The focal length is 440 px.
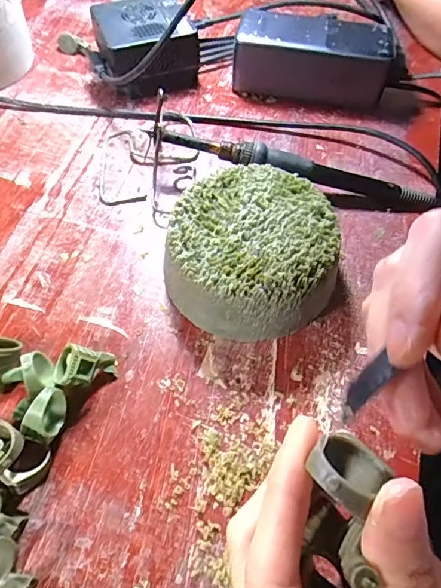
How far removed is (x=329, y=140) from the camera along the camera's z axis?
1.180 feet

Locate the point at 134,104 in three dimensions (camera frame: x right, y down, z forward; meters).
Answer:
(-0.076, -0.167, 0.377)

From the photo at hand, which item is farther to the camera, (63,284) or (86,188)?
(86,188)

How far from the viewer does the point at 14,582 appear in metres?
0.200

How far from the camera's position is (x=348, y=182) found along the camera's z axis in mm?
319

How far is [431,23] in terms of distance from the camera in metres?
0.404

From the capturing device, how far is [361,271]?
298 mm

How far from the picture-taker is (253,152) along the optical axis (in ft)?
1.005

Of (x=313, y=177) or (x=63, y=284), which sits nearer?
(x=63, y=284)

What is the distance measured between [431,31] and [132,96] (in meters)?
0.291

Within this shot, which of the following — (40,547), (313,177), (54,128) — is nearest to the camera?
(40,547)

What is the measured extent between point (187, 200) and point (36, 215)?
0.120 m

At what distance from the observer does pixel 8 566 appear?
202 millimetres

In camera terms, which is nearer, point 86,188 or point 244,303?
point 244,303

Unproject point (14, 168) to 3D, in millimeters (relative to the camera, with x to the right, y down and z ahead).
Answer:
(-159, -97, 334)

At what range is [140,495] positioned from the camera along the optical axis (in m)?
0.225

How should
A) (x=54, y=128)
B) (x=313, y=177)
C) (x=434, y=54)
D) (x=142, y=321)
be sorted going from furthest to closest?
(x=434, y=54) > (x=54, y=128) > (x=313, y=177) > (x=142, y=321)

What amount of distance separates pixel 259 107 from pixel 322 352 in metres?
0.230

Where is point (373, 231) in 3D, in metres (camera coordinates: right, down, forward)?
(0.109, -0.045, 0.314)

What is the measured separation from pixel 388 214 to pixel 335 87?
13.6 centimetres

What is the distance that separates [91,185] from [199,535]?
9.50 inches

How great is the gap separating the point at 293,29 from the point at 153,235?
21.4 centimetres

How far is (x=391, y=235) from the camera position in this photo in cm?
31.3
